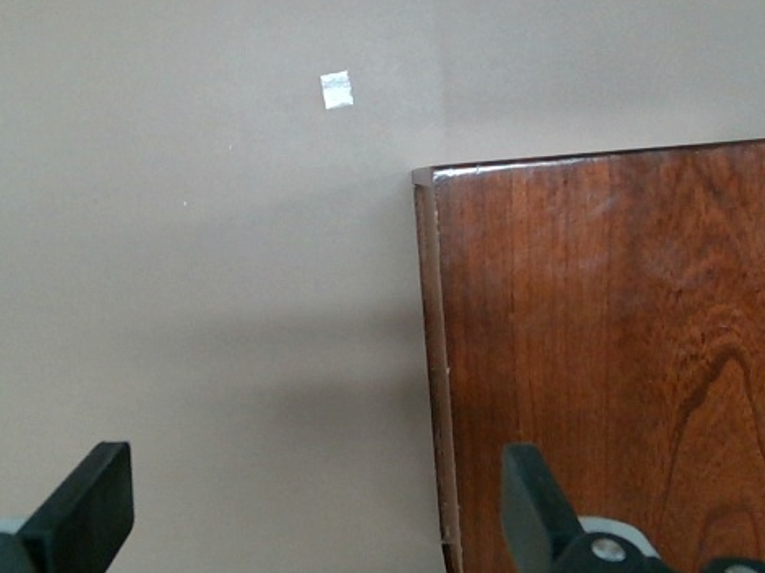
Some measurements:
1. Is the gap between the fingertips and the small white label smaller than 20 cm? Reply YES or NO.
NO
